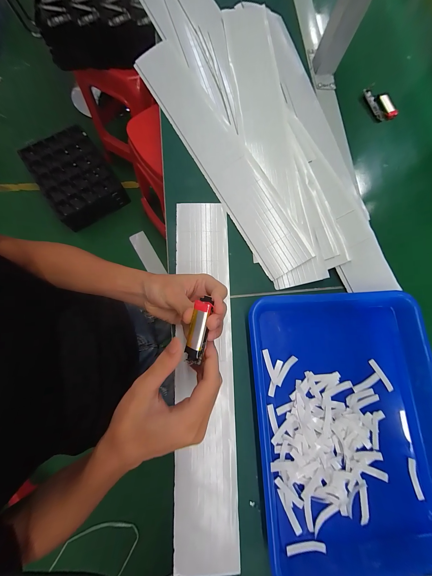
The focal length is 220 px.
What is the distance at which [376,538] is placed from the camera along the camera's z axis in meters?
0.269

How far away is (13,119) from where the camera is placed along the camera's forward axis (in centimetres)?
131.7

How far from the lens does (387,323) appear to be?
1.054 ft

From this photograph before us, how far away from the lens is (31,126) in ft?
4.404

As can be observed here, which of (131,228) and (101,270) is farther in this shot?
(131,228)

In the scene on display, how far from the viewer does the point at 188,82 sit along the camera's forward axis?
1.302 ft

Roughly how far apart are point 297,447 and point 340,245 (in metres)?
0.290

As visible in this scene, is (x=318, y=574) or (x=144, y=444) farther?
(x=318, y=574)

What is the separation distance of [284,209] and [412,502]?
17.43 inches

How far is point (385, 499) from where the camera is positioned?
300mm

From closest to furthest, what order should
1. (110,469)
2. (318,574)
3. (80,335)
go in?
(110,469)
(318,574)
(80,335)

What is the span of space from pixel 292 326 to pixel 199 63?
0.491 meters

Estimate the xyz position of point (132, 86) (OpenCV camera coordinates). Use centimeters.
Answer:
(-29.7, -72.0, 77.0)

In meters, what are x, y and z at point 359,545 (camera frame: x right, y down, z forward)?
(0.176, 0.316, 0.265)

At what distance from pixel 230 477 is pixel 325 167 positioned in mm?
470

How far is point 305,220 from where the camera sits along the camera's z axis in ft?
1.087

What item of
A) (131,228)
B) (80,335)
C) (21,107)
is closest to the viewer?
(80,335)

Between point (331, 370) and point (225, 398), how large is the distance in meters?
0.156

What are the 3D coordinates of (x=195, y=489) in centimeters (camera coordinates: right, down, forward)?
(-2.5, 25.4, 27.1)

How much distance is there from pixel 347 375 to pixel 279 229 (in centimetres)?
23.5

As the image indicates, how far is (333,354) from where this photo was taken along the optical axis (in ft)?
1.018

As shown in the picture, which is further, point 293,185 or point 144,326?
point 144,326

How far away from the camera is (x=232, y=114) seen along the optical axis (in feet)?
1.207
